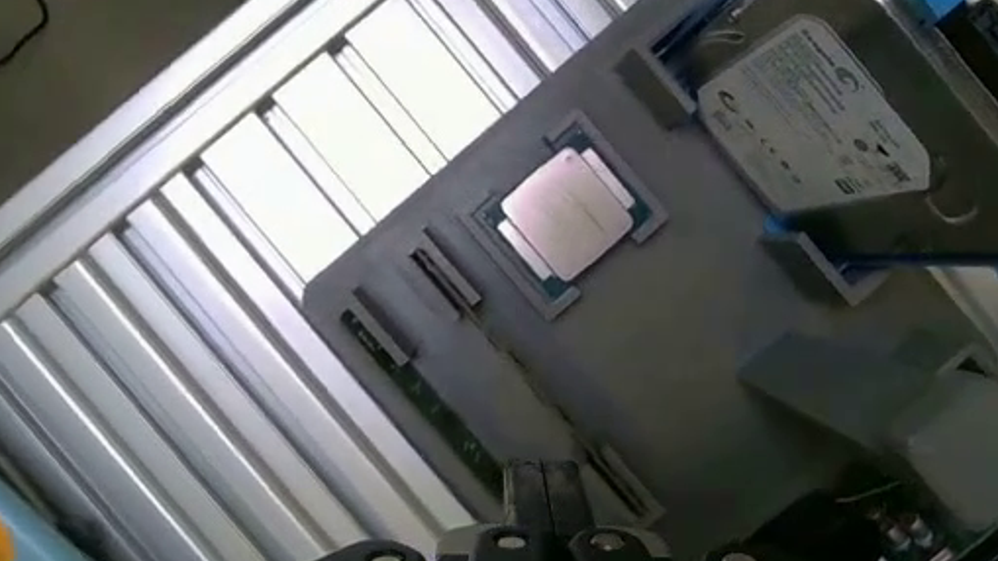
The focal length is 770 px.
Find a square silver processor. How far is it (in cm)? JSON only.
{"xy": [565, 212], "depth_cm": 30.5}
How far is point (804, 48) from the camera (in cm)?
21.1
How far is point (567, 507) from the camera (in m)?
0.13
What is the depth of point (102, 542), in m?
0.33
